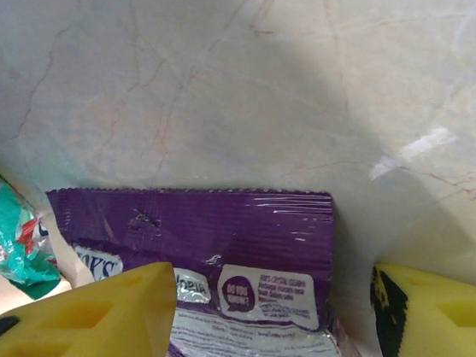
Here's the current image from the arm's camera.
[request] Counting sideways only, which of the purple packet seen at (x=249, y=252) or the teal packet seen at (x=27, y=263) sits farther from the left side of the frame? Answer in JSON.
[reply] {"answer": "the purple packet"}
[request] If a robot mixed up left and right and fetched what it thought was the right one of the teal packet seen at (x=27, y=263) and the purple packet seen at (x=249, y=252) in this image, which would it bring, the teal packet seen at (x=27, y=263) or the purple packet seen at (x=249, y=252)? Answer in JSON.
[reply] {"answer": "the teal packet"}
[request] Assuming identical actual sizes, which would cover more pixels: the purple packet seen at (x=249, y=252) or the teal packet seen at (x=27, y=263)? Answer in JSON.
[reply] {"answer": "the purple packet"}
